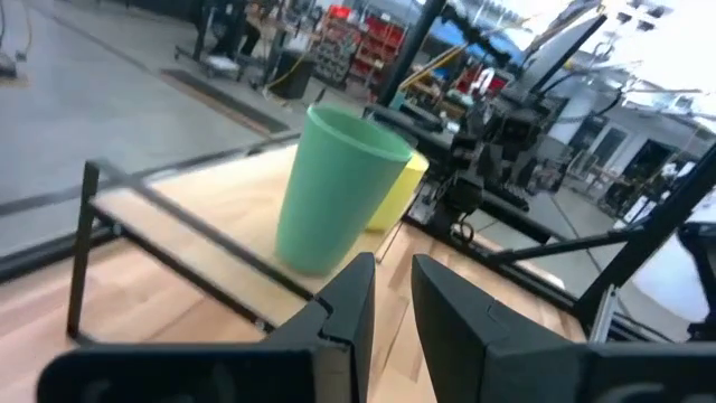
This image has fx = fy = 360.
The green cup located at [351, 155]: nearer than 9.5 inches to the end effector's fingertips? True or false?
True.
